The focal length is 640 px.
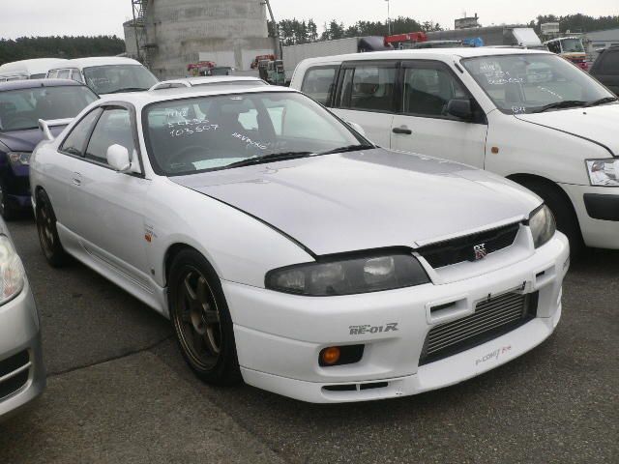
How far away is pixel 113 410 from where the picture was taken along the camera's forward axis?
9.61 feet

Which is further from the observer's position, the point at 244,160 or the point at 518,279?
the point at 244,160

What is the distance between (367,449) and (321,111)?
2.56 meters

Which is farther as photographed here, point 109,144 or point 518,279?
point 109,144

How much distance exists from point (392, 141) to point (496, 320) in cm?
317

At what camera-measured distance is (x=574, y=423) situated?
8.57 ft

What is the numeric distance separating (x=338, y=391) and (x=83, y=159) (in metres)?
2.73

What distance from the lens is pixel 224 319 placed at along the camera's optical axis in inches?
110

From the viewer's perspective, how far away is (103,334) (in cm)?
384

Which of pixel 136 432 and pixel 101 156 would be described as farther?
pixel 101 156

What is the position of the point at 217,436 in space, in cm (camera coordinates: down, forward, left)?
(85, 266, 38)

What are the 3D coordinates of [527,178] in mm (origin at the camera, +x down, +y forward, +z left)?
(-397, 4727, -1613)

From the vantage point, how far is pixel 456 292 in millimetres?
2580

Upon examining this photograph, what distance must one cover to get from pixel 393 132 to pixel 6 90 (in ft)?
18.0

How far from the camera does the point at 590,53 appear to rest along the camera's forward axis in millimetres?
31203

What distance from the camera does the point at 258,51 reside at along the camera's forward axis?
60031 mm

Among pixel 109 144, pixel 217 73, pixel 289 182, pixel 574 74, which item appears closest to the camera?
pixel 289 182

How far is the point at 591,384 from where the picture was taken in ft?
9.57

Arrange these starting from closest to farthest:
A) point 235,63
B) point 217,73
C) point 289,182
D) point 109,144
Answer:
point 289,182 < point 109,144 < point 217,73 < point 235,63

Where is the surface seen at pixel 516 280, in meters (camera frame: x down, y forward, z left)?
(0.21, 2.79, -0.90)

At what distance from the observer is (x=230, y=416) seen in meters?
2.82

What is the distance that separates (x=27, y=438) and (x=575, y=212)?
3.62 m

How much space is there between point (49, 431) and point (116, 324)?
4.07 ft
